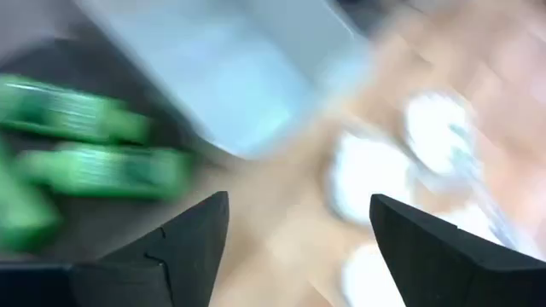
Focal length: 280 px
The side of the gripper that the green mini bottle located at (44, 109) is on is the left.
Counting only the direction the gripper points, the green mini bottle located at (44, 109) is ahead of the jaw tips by nine centimetres.
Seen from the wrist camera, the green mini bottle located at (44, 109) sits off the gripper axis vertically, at two centimetres up.
